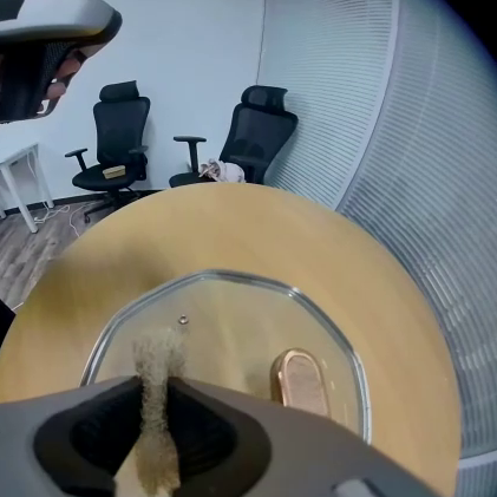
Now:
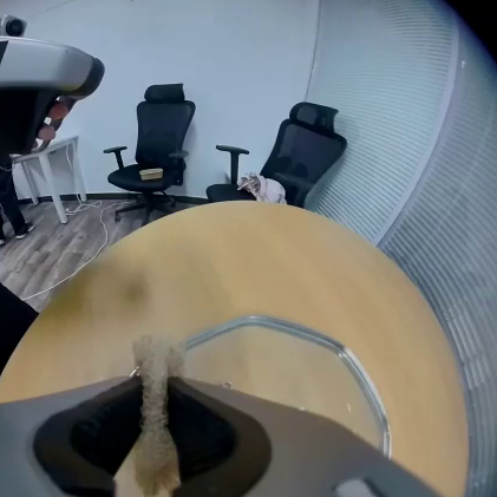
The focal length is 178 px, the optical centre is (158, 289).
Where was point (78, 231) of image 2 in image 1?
[50, 238]
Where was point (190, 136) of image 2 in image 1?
[148, 131]
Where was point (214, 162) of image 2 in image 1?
[173, 154]
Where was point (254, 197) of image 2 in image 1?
[216, 181]
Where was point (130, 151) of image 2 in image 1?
[91, 152]
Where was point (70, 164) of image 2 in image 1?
[33, 173]
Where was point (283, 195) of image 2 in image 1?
[243, 176]
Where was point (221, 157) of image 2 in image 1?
[179, 148]
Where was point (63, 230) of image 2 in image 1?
[34, 240]
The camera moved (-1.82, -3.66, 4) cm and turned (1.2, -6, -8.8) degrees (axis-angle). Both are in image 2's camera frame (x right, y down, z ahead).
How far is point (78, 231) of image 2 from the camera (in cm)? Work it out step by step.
In image 1: (50, 238)
Lens distortion: too large to triangulate
Depth by eye ~ 152.1 cm
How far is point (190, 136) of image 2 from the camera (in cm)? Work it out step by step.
In image 1: (148, 131)
Lens distortion: too large to triangulate
Depth by eye ~ 133.1 cm
